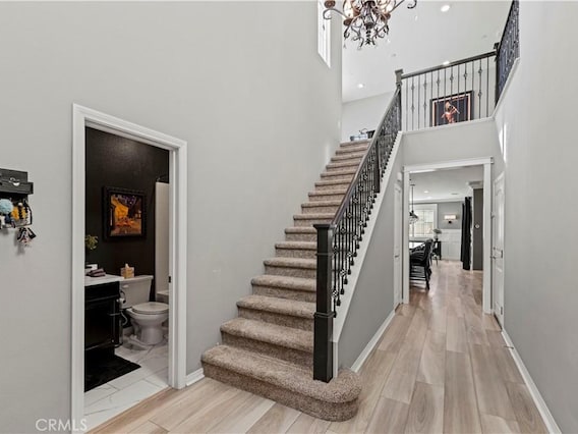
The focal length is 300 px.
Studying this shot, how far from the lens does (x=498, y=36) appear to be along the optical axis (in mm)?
6613

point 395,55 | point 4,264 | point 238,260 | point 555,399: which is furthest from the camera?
point 395,55

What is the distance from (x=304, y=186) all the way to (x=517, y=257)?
9.04 ft

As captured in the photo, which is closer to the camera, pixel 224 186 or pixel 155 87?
pixel 155 87

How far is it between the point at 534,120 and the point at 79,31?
11.4 feet

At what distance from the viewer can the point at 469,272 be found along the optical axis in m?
9.31

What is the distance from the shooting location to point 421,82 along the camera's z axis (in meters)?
8.71

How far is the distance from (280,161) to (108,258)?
2.46 m

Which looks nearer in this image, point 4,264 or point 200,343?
point 4,264

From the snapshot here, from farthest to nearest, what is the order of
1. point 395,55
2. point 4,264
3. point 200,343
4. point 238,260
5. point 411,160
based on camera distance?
point 395,55, point 411,160, point 238,260, point 200,343, point 4,264

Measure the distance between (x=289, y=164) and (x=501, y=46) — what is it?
3528 mm

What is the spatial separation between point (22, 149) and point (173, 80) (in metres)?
1.23

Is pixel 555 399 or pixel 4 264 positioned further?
pixel 555 399

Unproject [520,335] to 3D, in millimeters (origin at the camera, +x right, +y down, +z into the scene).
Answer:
(2266, 1162, 2972)

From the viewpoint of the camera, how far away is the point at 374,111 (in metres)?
9.33

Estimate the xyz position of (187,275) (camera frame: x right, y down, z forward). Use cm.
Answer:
(-87, 50, 257)

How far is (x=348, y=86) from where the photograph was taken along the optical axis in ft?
29.1

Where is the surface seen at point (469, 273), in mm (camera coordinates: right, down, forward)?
(5420, 1697, 9099)

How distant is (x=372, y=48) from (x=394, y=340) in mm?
6459

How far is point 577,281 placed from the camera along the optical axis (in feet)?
5.70

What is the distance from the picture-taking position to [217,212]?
290cm

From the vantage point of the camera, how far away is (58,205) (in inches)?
69.0

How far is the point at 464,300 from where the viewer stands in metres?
5.71
